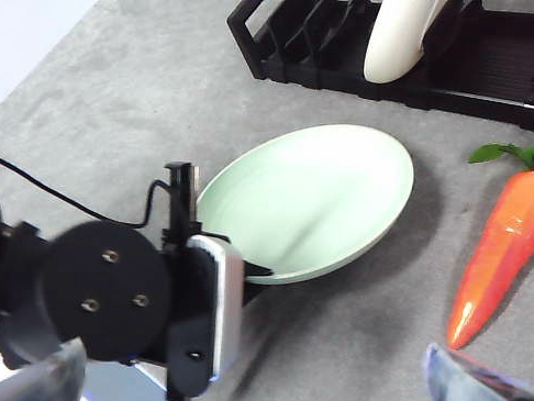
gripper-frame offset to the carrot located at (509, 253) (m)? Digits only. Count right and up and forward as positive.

[0.173, -0.046, 0.207]

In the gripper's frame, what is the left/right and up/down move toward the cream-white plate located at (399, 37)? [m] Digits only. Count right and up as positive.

[0.107, 0.094]

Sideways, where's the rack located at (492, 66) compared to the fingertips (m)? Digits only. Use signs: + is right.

0.214

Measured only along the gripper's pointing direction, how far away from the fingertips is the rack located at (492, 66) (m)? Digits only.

0.372

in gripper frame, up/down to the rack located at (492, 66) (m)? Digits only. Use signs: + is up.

0.075

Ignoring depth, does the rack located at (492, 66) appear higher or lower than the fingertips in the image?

higher

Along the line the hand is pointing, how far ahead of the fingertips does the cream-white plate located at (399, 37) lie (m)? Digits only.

0.296

